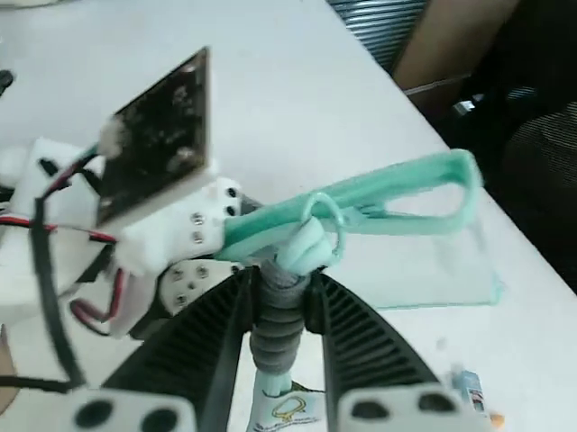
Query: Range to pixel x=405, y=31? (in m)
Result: Looks like 1.117 metres.
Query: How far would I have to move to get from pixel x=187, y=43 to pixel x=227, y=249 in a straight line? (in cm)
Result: About 38.3 centimetres apart.
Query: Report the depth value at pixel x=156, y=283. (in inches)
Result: Maybe 6.4 inches.
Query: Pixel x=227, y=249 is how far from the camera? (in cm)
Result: 18.1 centimetres or so.
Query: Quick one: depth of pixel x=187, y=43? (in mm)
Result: It's 480 millimetres away.
